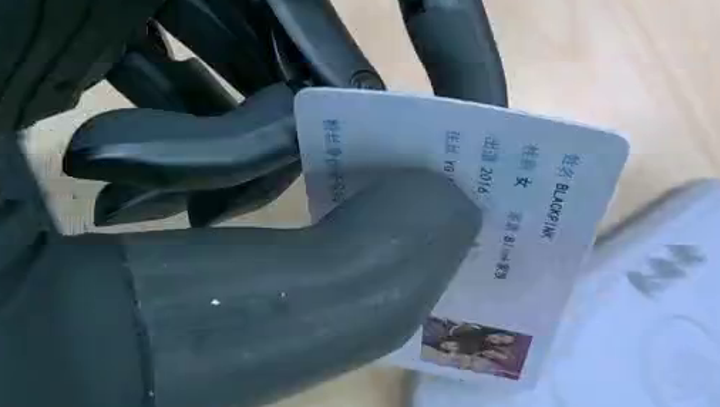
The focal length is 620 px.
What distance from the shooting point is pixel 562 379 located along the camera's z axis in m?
0.162

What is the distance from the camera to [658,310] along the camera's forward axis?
0.167 metres

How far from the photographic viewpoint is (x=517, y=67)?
20.9cm

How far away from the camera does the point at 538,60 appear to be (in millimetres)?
210

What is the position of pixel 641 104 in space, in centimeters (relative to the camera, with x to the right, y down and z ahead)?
(9.8, -3.5, 20.6)

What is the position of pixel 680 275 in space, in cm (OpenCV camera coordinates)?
(9.3, 2.1, 17.0)

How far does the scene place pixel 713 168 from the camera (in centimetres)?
20.3

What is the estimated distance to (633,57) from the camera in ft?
0.692

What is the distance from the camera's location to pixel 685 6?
0.217m

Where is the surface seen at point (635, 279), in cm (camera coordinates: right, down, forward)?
(7.8, 2.2, 16.9)

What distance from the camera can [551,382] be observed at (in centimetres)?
16.2

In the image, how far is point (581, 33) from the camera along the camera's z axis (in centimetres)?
21.2
